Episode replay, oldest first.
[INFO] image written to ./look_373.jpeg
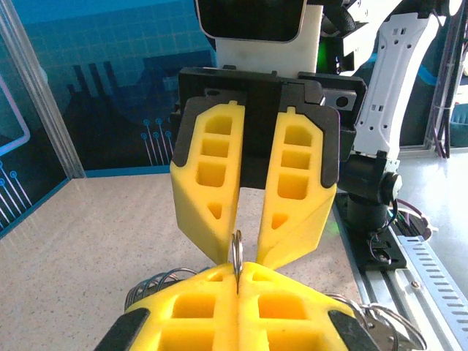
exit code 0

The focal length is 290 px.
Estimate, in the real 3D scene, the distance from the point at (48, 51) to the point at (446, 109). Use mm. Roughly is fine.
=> 981mm
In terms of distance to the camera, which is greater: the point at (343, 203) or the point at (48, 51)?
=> the point at (48, 51)
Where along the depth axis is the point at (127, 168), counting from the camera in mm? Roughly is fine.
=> 866mm
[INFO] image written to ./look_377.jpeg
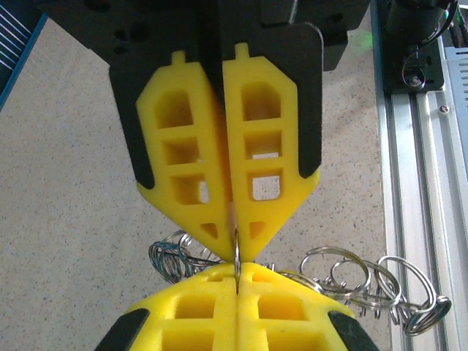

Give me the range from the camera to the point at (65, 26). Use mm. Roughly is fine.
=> 84mm
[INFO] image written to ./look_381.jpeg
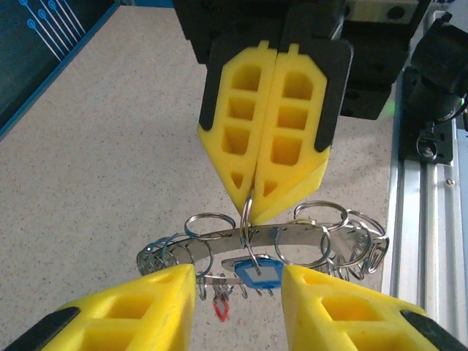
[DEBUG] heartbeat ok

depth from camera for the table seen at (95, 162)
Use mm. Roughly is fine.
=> 498mm
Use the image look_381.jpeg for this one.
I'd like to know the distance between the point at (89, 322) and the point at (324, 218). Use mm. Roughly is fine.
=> 368mm
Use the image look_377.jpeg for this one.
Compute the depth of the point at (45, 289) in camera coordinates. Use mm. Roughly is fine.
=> 397mm
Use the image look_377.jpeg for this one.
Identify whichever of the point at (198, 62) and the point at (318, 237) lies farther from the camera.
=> the point at (318, 237)
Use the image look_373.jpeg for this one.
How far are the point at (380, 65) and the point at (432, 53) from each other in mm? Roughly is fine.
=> 344mm
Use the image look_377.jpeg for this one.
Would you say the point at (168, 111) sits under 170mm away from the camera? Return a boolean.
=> true
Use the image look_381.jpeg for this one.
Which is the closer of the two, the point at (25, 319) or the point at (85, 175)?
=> the point at (25, 319)
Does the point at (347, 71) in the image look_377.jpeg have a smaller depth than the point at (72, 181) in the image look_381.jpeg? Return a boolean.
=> true
